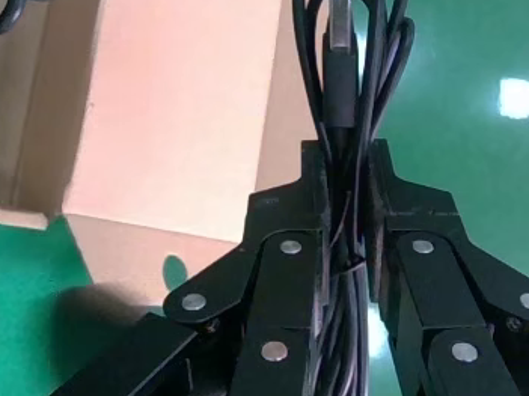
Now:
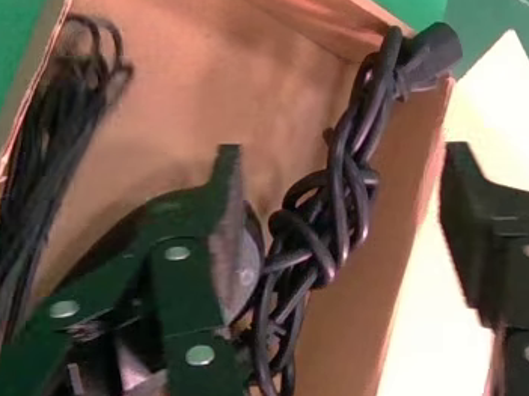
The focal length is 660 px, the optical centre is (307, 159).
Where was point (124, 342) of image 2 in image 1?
on the gripper
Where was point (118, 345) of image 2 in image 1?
on the gripper
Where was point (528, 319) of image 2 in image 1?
on the gripper
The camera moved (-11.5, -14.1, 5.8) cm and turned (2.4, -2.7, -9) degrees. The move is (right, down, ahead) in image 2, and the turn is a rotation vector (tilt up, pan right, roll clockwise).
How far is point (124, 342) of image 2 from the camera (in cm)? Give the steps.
In image 1: it moves with the camera, so can't triangulate
Depth: about 10.6 cm
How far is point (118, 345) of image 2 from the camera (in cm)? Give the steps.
In image 1: it moves with the camera, so can't triangulate
Depth: about 10.5 cm
